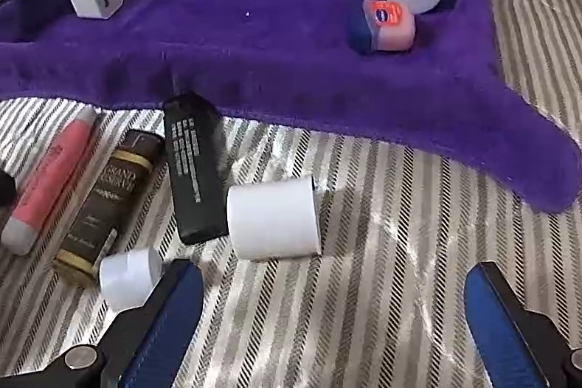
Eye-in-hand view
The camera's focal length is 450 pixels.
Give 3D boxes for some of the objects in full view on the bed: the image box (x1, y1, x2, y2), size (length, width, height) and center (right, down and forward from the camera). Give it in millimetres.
- white cylinder: [227, 177, 322, 260], [31, 22, 27], [-5, 14, 167] mm

